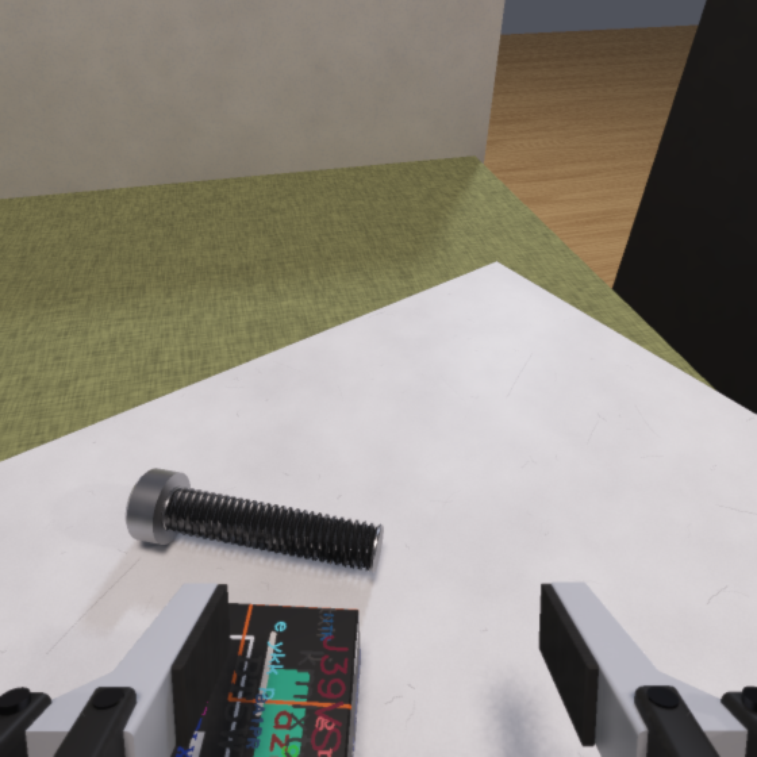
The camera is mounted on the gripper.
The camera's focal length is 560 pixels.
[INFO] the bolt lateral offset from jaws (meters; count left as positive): +0.056
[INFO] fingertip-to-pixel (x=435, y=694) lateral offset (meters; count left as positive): -0.019
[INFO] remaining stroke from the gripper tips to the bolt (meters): 0.096
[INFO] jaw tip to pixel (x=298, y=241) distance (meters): 0.371
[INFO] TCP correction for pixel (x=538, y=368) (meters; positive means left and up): [-0.093, +0.031]
